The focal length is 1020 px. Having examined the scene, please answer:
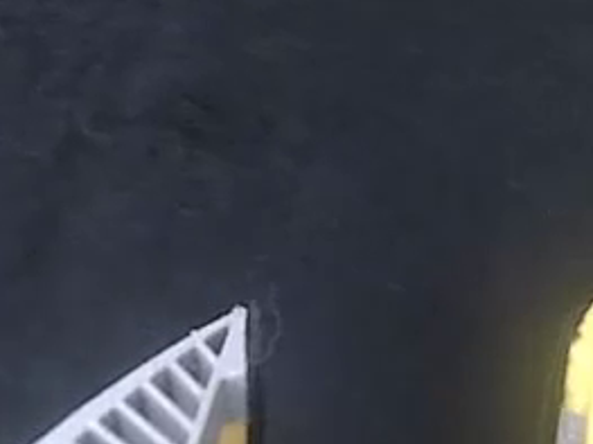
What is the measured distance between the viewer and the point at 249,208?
18.2 cm

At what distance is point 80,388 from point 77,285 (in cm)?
1.8

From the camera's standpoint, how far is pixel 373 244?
0.181 m

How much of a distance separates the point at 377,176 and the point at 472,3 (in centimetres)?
4.0

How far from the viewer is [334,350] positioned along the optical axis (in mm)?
176

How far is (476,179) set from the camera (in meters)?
0.184

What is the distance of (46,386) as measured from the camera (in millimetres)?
174

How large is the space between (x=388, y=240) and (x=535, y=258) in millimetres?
26

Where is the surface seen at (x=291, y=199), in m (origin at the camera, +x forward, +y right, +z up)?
(0.183, -0.001, 0.004)

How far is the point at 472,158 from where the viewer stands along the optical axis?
18.5 centimetres

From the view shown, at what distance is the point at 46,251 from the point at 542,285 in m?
0.087

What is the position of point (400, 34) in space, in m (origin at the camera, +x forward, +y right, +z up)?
(0.191, 0.020, 0.035)

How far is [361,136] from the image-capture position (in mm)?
186

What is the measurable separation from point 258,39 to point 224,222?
36 millimetres

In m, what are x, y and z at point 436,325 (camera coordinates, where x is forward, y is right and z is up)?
(0.177, 0.024, -0.018)

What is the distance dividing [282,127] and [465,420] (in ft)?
0.200

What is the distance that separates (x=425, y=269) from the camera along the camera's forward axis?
0.591ft

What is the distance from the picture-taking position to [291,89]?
0.618 ft
